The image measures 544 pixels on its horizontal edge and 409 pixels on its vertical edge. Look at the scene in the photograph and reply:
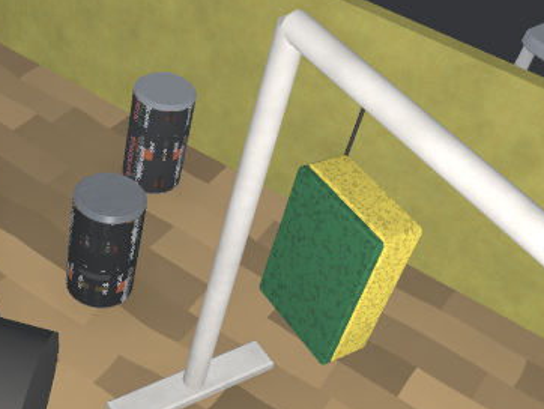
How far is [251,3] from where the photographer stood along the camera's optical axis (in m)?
0.968

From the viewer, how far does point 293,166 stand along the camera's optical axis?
3.476 feet

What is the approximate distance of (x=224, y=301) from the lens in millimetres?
665

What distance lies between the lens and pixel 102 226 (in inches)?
28.34

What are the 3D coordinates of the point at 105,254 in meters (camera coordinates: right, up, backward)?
(-0.148, -0.045, -0.743)

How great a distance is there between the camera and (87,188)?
737mm

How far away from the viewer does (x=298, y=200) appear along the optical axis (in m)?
0.500

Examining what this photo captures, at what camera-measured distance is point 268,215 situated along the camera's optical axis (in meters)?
0.949

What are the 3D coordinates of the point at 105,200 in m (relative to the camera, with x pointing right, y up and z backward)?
(-0.145, 0.004, -0.731)

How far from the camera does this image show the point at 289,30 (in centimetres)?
50.2
